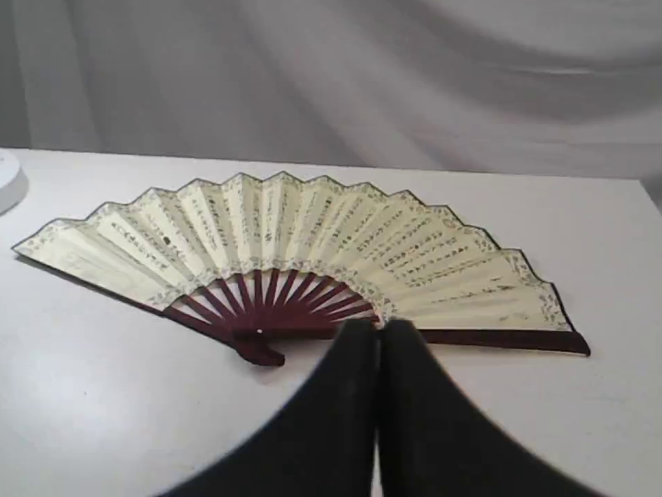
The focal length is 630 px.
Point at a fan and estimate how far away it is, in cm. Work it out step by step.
Position in the image: (289, 242)
Opposite edges: (66, 276), (527, 259)
Apparent size = √((527 − 66)² + (276 − 259)²) = 461 px
Actual size ≈ 48.9 cm
Depth = focal length × actual size ÷ apparent size = 630 × 48.9 ÷ 461 = 66.8 cm
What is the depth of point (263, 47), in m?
1.56
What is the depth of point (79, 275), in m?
0.65
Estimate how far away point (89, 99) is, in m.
1.58
